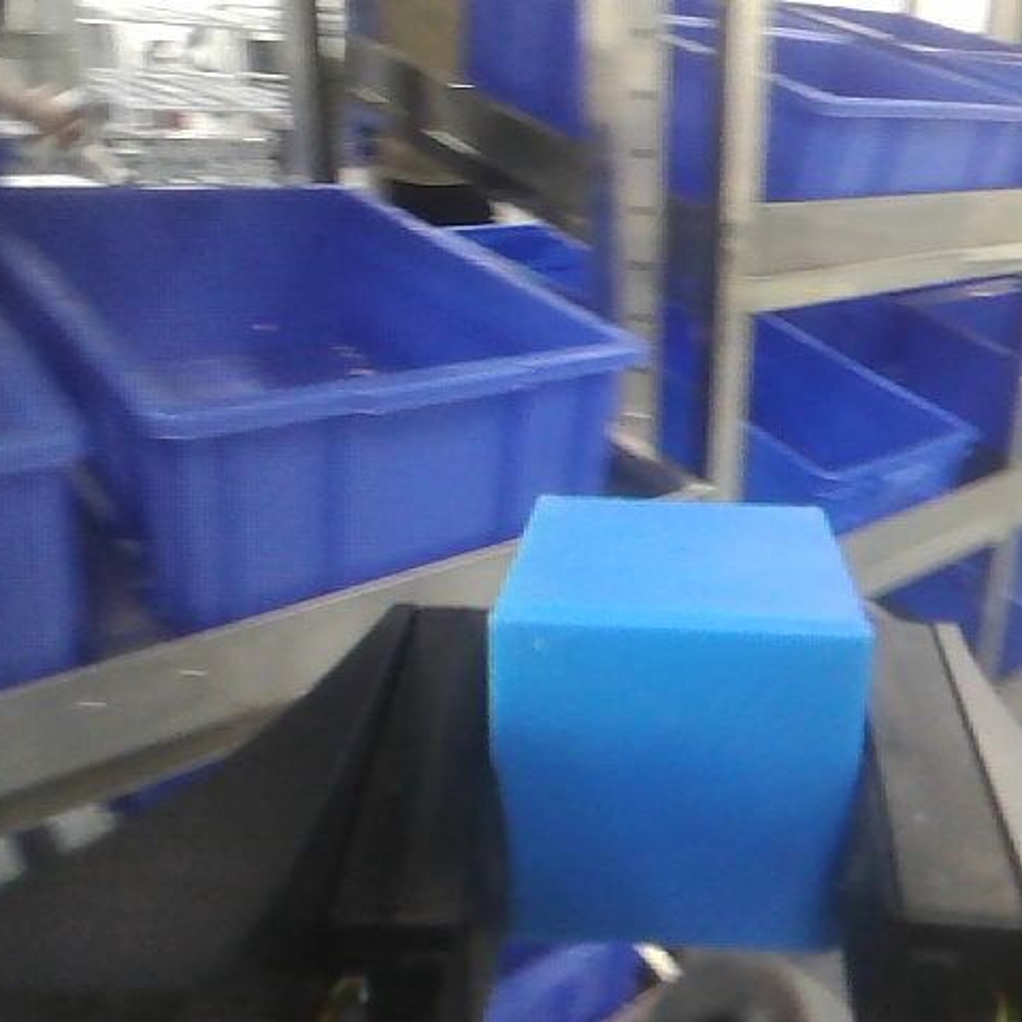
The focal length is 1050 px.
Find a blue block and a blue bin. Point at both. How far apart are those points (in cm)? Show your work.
Blue block: at (680, 671), depth ≈ 8.8 cm
Blue bin: at (331, 399), depth ≈ 63.2 cm
Offset across the image ≈ 19.8 cm
Depth offset = 63.2 − 8.8 = 54.4 cm
Total distance = √(offset across the image² + depth offset²) = √(19.8² + 54.4²) = 57.9 cm
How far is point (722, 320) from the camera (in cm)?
104.7
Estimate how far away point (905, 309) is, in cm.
209.4
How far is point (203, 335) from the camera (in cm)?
94.9
